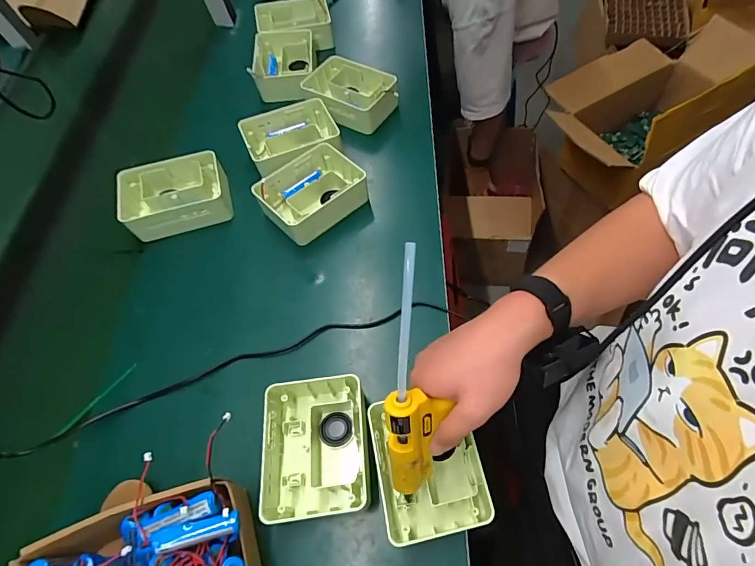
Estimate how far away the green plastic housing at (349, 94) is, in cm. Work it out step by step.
Edge pixels: (324, 61), (386, 118)
Actual span ≈ 14.9 cm
Span in the image = sqrt((386 - 324)^2 + (118 - 61)^2) = 84 px
Focal length ≈ 410 px
Distance from the camera = focal length * actual span / span in the image = 410 * 14.9 / 84 = 72.7 cm
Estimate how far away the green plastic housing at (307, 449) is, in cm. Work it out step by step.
Edge pixels: (313, 379), (313, 519)
Actual span ≈ 15.5 cm
Span in the image = 519 - 379 = 140 px
Distance from the camera = focal length * actual span / span in the image = 410 * 15.5 / 140 = 45.4 cm
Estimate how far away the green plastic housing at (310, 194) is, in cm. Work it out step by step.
Edge pixels: (271, 221), (355, 163)
Actual span ≈ 15.4 cm
Span in the image = sqrt((355 - 271)^2 + (221 - 163)^2) = 102 px
Distance from the camera = focal length * actual span / span in the image = 410 * 15.4 / 102 = 61.9 cm
